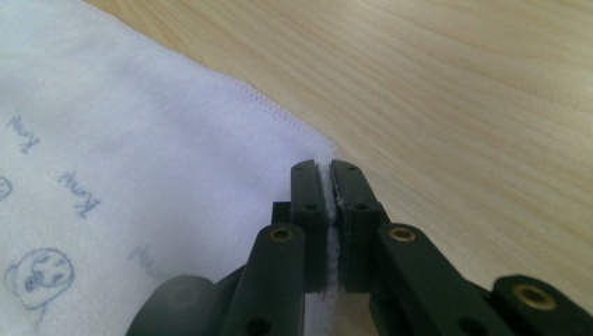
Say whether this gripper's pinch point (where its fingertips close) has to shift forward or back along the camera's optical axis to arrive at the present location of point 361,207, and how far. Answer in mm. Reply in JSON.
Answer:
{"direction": "back", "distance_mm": 34}

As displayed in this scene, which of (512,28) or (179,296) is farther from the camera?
(512,28)

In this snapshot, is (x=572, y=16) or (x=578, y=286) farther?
(x=572, y=16)

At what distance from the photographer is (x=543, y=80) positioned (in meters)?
0.129

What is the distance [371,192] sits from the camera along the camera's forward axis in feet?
0.270

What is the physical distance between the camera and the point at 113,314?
3.65 inches

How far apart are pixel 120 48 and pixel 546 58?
216mm

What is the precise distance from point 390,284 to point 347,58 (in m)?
0.117

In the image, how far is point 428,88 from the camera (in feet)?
0.442

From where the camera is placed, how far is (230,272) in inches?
3.69

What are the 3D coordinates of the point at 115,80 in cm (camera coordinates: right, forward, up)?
(-9.8, 16.5, 4.7)

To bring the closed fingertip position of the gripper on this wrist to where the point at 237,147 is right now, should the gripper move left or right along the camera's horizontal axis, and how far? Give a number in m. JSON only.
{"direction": "left", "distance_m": 0.032}

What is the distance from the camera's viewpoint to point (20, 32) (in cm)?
19.6

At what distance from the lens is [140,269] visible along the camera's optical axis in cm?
9.7

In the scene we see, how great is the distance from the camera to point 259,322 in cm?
4.8

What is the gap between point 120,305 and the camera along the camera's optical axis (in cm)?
9.4

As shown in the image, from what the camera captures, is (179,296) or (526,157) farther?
(526,157)

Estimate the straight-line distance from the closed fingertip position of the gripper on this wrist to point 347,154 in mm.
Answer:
22

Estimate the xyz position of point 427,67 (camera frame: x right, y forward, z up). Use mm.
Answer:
(61, 140, 46)

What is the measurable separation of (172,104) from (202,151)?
0.037m

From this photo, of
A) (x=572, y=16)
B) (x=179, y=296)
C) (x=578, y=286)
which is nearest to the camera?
(x=179, y=296)

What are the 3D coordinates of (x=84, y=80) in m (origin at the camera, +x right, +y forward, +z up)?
(-0.118, 0.168, 0.048)

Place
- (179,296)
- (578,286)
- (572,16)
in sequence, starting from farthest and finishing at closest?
1. (572,16)
2. (578,286)
3. (179,296)

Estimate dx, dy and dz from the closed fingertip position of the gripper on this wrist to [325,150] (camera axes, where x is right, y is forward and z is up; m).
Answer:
(0.002, 0.005, 0.013)

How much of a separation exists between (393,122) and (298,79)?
0.050 m

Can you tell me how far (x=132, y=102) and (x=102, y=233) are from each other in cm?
7.3

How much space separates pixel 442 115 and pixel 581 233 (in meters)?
0.061
